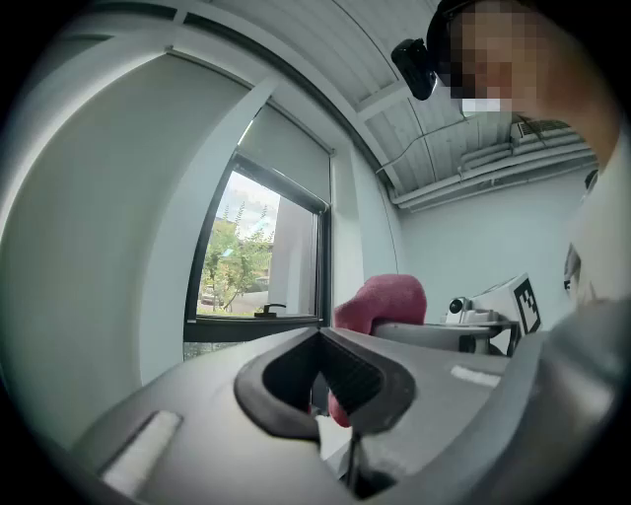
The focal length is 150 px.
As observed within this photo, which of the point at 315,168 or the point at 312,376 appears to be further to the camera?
the point at 315,168

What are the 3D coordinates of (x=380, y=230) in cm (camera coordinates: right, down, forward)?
(55.3, -19.5, 120.6)

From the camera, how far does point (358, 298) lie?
4.15 inches

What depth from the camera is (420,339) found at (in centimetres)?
7.9

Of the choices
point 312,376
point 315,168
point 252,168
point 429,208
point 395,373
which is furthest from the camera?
point 429,208

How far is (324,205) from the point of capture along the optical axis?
1076 millimetres

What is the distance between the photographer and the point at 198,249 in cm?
47.6

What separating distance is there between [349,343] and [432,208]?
2609 millimetres

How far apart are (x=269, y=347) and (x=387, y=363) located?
63 millimetres

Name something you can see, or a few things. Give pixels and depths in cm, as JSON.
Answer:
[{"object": "cloth", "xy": [384, 299], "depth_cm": 10.5}]

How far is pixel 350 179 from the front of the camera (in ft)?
3.47

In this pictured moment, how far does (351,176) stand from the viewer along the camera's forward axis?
1.06 m

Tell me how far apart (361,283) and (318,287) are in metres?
0.28

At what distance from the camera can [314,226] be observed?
1.10 metres

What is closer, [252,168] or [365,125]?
[252,168]

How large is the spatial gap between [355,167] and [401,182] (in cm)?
121.4

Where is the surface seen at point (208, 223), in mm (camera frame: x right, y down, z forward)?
(-432, -120, 520)

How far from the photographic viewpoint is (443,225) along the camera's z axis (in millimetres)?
1725
